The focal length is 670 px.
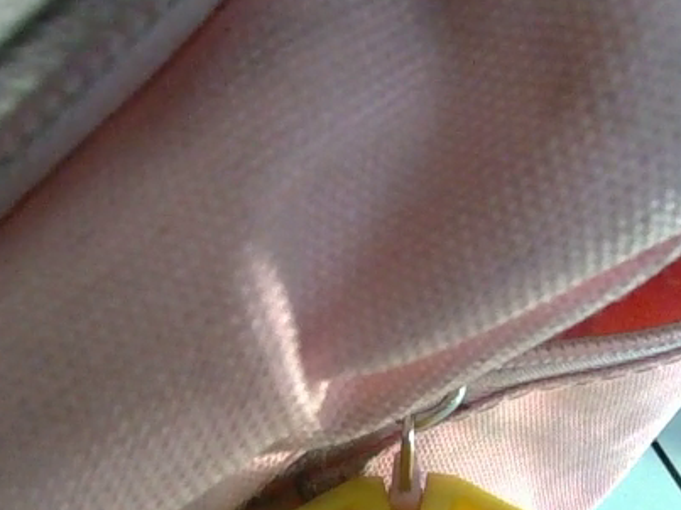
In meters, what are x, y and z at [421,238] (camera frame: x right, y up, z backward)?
(0.007, 0.001, -0.058)

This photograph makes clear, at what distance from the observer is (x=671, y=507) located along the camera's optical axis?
25.1 cm

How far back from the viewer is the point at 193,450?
0.061 meters

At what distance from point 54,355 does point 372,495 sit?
43 mm

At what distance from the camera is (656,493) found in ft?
0.822

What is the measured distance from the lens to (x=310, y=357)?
0.061 meters

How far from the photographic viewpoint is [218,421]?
2.39 inches

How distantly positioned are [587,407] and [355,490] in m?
0.039

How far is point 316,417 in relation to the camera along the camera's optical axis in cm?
6.4

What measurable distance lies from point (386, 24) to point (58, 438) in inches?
1.79

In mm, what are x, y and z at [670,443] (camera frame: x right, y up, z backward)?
(133, -76, -259)

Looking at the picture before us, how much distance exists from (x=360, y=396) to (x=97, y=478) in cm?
2.5

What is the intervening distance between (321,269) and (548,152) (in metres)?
0.022

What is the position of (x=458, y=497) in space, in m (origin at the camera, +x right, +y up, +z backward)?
(0.015, -0.030, -0.082)

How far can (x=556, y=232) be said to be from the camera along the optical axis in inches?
2.13

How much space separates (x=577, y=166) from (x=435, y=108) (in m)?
0.013

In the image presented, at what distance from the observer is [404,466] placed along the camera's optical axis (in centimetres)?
8.6

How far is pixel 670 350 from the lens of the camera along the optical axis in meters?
0.090
